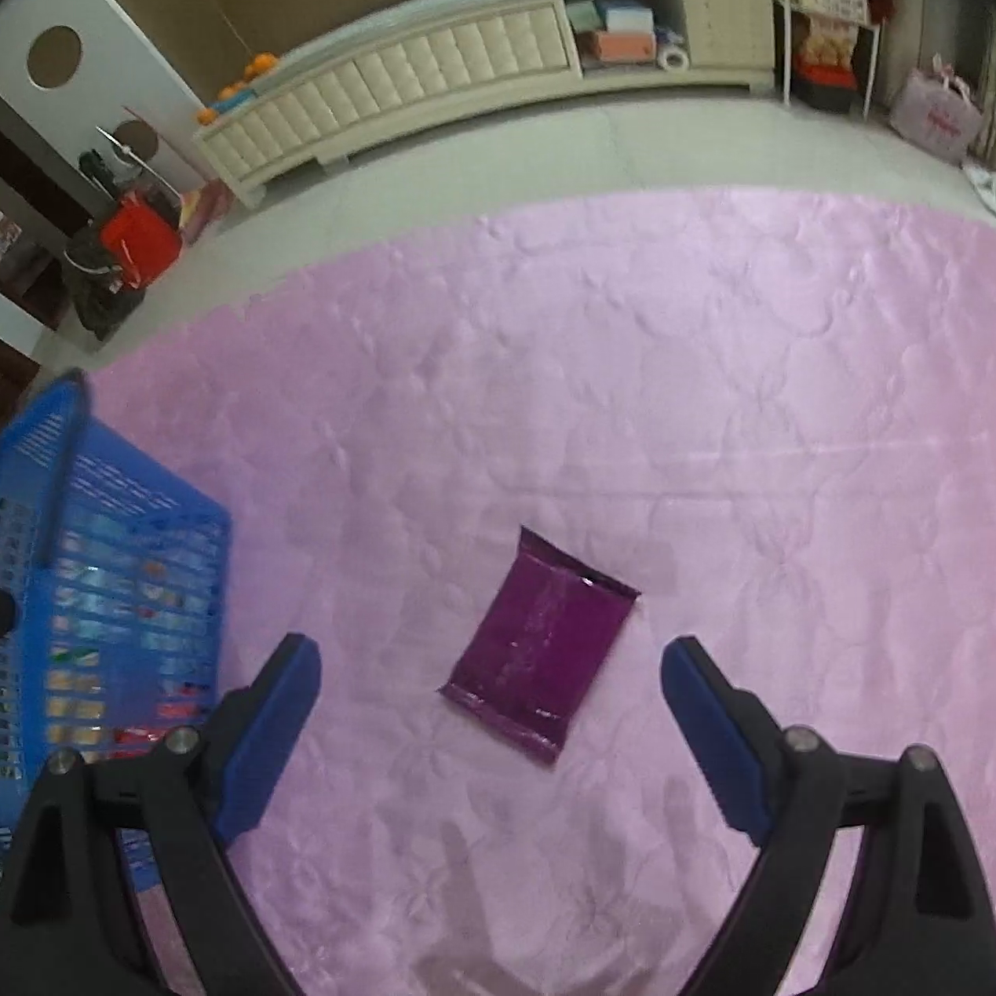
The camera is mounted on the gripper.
Compared to 0.12 metres, is the purple packet at 539,643 wider? Write 1 for yes and 0 for no.

0

Measure the pink cloth at 724,384 to the purple packet at 539,643, straight line. Answer in meters. A rough figure will do.

0.14 metres

